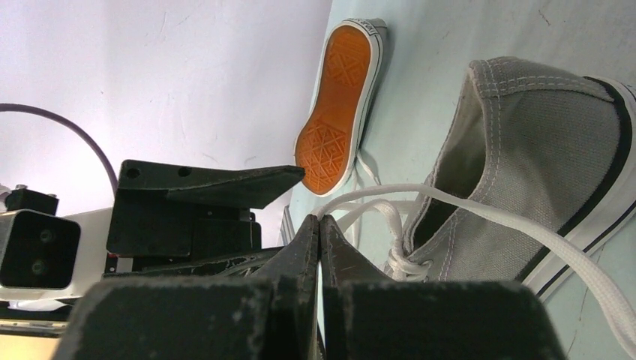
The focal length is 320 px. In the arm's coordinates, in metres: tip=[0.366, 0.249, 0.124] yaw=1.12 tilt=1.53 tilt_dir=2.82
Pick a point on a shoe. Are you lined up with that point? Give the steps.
Shoe: pixel (526, 199)
Going straight down, the gripper lands at: (420, 231)
Error right in the image ≈ 0.042 m
Error up in the image ≈ 0.001 m
Image right, in the arm's axes = (cos(yaw), sin(yaw)) = (cos(1.12), sin(1.12)) = (0.436, 0.900)
Image up, in the arm's axes = (-sin(yaw), cos(yaw)) = (-0.900, 0.436)
Move = error right · image right + error up · image up = 0.042 · (0.436, 0.900) + 0.001 · (-0.900, 0.436) = (0.017, 0.038) m
Target = tip + move = (0.366, 0.249) + (0.017, 0.038) = (0.383, 0.287) m
Distance to move = √(0.017² + 0.038²) = 0.042 m
Lined up (within 0.02 m)? 0.042 ≥ 0.02, so no
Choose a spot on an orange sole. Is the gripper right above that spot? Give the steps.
Orange sole: pixel (323, 142)
Going straight down, the gripper lands at: (420, 231)
Error right in the image ≈ -0.188 m
Error up in the image ≈ 0.199 m
Image right, in the arm's axes = (cos(yaw), sin(yaw)) = (cos(1.12), sin(1.12)) = (0.436, 0.900)
Image up, in the arm's axes = (-sin(yaw), cos(yaw)) = (-0.900, 0.436)
Move = error right · image right + error up · image up = -0.188 · (0.436, 0.900) + 0.199 · (-0.900, 0.436) = (-0.261, -0.082) m
Target = tip + move = (0.366, 0.249) + (-0.261, -0.082) = (0.105, 0.167) m
Distance to move = √((-0.261)² + (-0.082)²) = 0.274 m
Lined up (within 0.02 m)? 0.274 ≥ 0.02, so no
